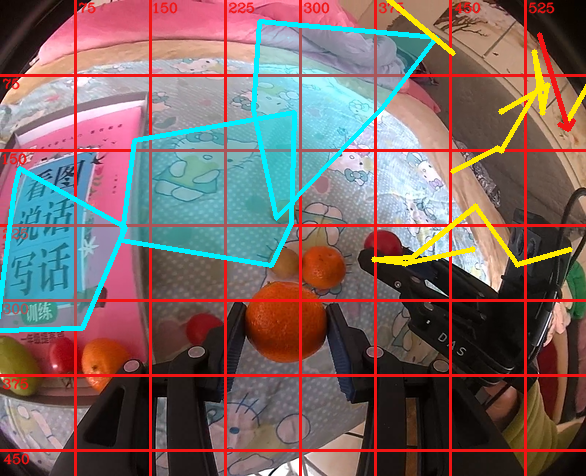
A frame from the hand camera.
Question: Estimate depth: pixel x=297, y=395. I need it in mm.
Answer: 158 mm

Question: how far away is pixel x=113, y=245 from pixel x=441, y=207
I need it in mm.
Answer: 526 mm

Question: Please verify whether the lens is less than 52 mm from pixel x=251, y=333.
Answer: no

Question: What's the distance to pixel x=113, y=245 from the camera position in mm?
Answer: 141 mm

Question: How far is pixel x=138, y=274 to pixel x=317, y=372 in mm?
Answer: 162 mm

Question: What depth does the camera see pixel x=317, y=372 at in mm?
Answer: 172 mm

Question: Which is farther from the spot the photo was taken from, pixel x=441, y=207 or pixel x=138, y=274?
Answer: pixel x=441, y=207

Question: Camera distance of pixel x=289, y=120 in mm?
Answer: 303 mm

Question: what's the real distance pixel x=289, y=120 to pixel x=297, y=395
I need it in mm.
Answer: 347 mm

